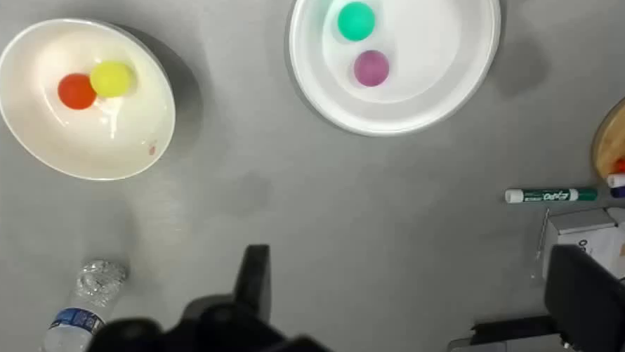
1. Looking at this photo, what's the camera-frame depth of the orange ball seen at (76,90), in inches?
Estimated at 21.7 inches.
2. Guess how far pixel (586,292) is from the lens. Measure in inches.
Depth: 5.4 inches.
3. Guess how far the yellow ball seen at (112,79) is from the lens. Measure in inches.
I'd say 21.2 inches.
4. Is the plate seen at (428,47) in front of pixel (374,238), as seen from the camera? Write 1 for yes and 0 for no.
1
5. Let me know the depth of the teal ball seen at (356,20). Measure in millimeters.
I'd say 537 millimeters.
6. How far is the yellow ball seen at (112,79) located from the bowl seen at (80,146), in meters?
Around 0.098 meters, point to point.
